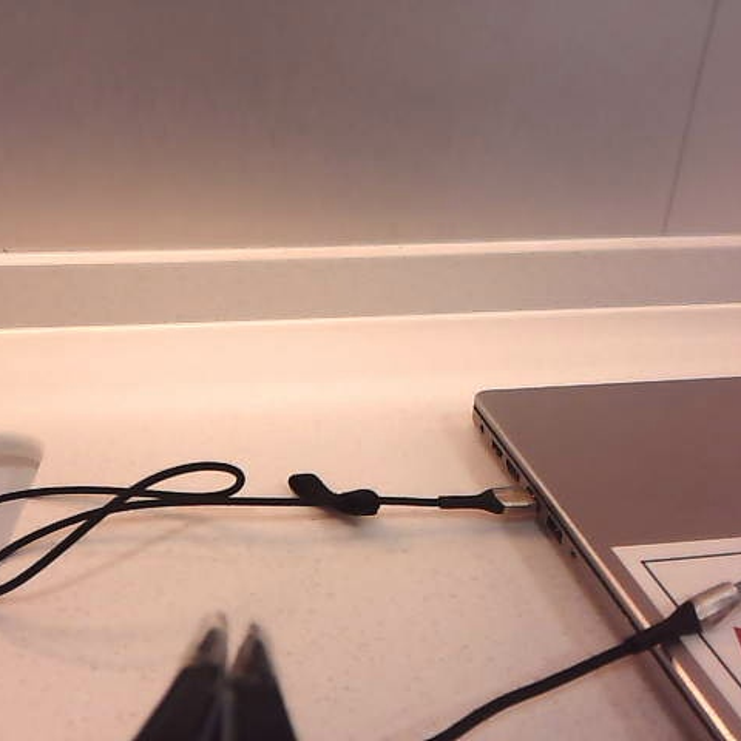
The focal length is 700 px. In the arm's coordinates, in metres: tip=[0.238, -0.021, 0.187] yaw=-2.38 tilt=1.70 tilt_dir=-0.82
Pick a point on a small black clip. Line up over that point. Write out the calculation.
Small black clip: at (335, 496)
Where the gripper would land: below the image
Offset right in the image ≈ 0.024 m
Offset up in the image ≈ 0.200 m
Image right, in the arm's axes = (cos(yaw), sin(yaw)) = (cos(-2.38), sin(-2.38)) = (-0.724, -0.690)
Image up, in the arm's axes = (-sin(yaw), cos(yaw)) = (0.690, -0.724)
Move = offset right × image right + offset up × image up = 0.024 × (-0.724, -0.690) + 0.200 × (0.690, -0.724) = (0.121, -0.161) m
New position = tip + move = (0.238, -0.021) + (0.121, -0.161) = (0.359, -0.182) m
Length of the move = √(0.121² + (-0.161)²) = 0.201 m
Already lined up (within 0.02 m)? 0.201 ≥ 0.02, so no
